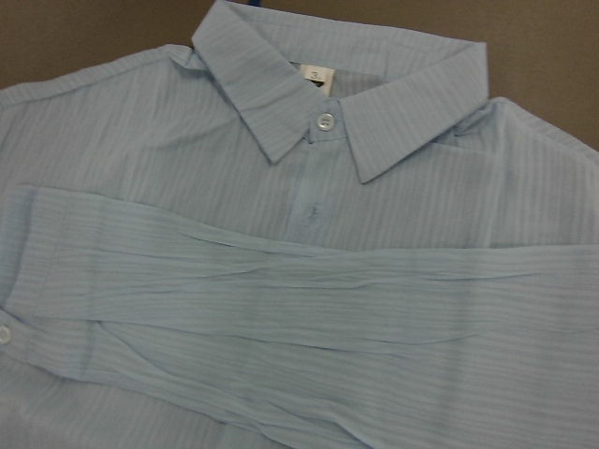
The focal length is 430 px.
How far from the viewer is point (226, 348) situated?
0.280 metres

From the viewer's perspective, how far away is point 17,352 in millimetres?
282

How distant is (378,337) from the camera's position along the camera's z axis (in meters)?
0.274

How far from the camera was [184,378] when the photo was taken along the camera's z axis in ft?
0.910

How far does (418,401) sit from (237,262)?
0.144 m

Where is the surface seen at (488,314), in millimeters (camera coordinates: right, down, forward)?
(118, 58, 272)

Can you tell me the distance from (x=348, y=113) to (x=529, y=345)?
0.627ft

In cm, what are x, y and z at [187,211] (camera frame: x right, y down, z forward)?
(-7.9, -0.8, 30.4)

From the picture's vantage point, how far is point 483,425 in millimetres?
257

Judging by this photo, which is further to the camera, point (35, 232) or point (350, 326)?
point (35, 232)

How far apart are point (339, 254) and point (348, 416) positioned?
0.329 ft

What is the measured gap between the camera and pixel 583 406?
0.255m

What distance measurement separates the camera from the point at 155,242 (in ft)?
0.982

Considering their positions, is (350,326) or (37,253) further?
(37,253)

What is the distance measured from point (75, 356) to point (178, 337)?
0.224 ft

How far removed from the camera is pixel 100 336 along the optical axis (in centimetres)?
28.6

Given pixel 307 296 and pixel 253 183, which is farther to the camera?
pixel 253 183

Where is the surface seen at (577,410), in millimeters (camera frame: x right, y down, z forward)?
(164, 111, 255)

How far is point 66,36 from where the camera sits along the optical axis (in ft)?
1.128

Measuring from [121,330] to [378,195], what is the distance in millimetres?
194

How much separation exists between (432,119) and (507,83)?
62mm
